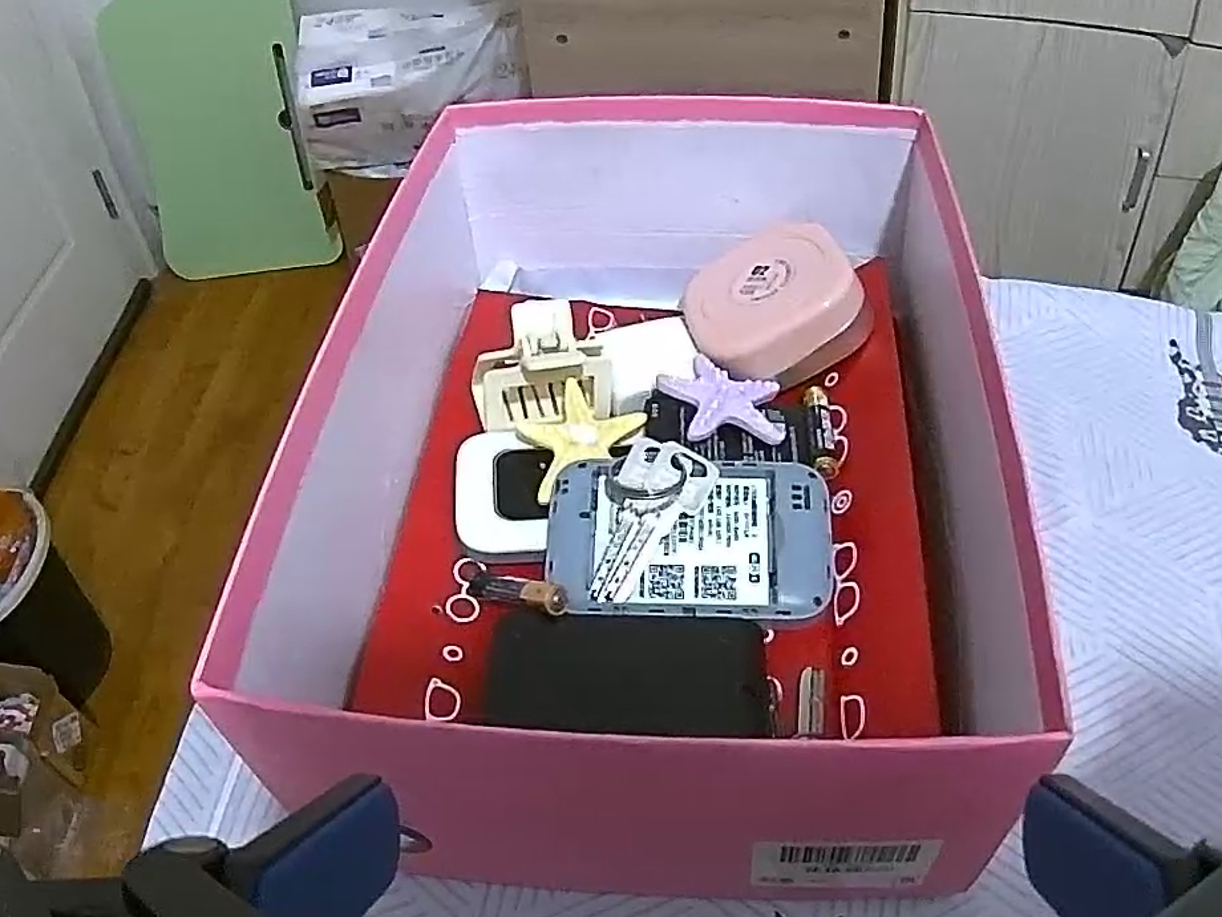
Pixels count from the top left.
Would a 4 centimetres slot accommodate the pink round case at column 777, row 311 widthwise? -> No.
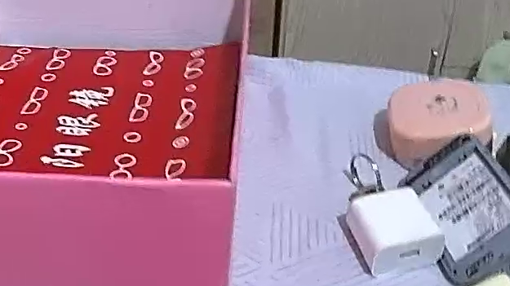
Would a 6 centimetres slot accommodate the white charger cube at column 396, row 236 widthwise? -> Yes.
